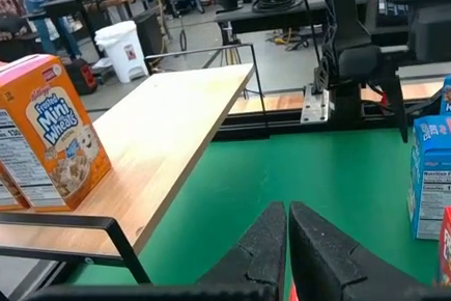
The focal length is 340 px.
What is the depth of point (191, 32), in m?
4.76
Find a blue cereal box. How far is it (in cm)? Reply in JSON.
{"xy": [441, 154], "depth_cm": 31.9}
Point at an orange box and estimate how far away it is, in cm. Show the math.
Position in the image: (21, 105)
Endpoints: (1, 160), (79, 102)
Apparent size = √((79 − 1)² + (160 − 102)²) = 97 px
Physical size ≈ 8.0 cm
Depth = focal length × physical size ÷ apparent size = 340 × 8.0 ÷ 97 = 28.0 cm
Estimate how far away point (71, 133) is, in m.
0.30
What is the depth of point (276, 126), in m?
0.64
